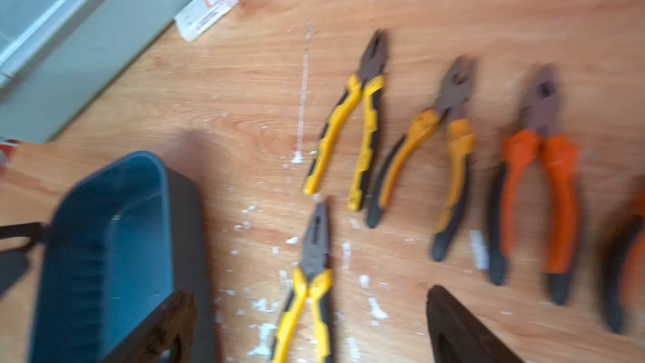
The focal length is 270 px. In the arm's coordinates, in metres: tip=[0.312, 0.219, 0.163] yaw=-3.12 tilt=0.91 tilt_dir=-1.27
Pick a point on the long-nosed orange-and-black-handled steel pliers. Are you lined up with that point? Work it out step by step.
Long-nosed orange-and-black-handled steel pliers: at (538, 140)
Spot straight below the gripper: (369, 284)
Error right in the picture ≈ 0.136 m
Error up in the picture ≈ 0.095 m
Picture right, in the arm's axes = (cos(yaw), sin(yaw)) = (cos(-3.12), sin(-3.12)) = (-1.000, -0.022)
Picture up, in the arm's axes = (-sin(yaw), cos(yaw)) = (0.022, -1.000)
Move = error right · picture right + error up · picture up = 0.136 · (-1.000, -0.022) + 0.095 · (0.022, -1.000) = (-0.134, -0.098) m
Target = tip + move = (0.312, 0.219) + (-0.134, -0.098) = (0.178, 0.121) m
Length of the move = √((-0.134)² + (-0.098)²) = 0.166 m
Lined up (within 0.02 m)? 0.166 ≥ 0.02, so no
